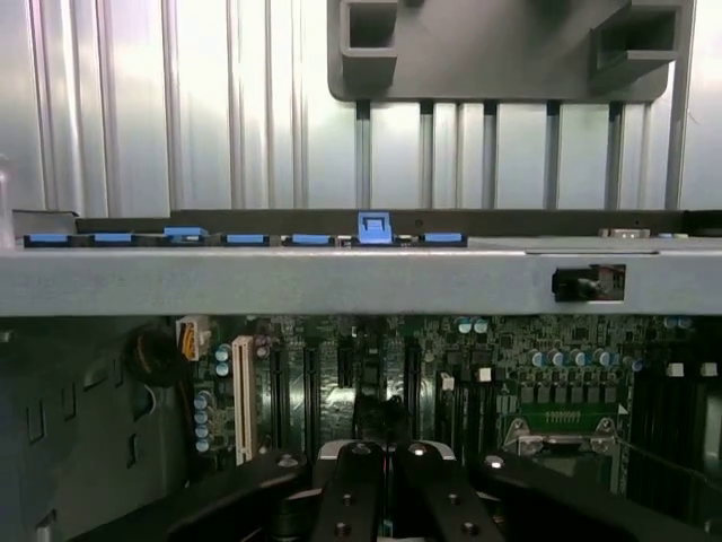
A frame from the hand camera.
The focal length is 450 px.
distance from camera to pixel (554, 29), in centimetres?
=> approx. 26.6 cm
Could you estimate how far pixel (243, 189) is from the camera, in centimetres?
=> approx. 28.0 cm
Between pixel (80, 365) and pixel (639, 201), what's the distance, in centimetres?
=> approx. 32.3 cm
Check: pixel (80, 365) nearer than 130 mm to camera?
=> no
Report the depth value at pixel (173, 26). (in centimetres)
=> approx. 26.8 cm
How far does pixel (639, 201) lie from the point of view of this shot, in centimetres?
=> approx. 28.4 cm
